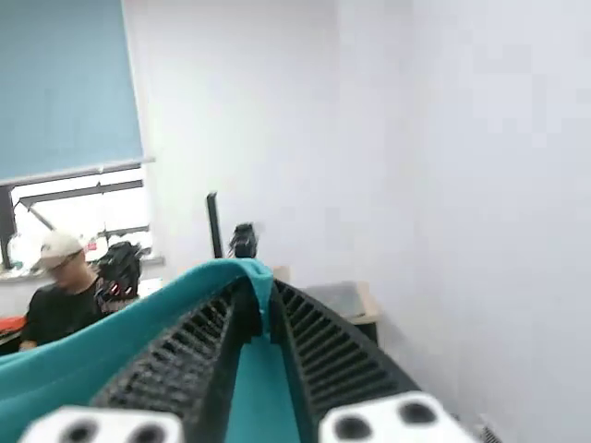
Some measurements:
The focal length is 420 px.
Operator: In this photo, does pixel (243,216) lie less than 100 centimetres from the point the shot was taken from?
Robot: nope
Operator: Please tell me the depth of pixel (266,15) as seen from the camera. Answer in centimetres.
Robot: approx. 170.6 centimetres
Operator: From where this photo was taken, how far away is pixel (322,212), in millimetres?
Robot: approx. 1762 millimetres
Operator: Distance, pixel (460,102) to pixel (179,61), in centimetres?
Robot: approx. 125.5 centimetres
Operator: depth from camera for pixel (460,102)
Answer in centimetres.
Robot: approx. 92.6 centimetres
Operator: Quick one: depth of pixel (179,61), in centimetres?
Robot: approx. 177.0 centimetres
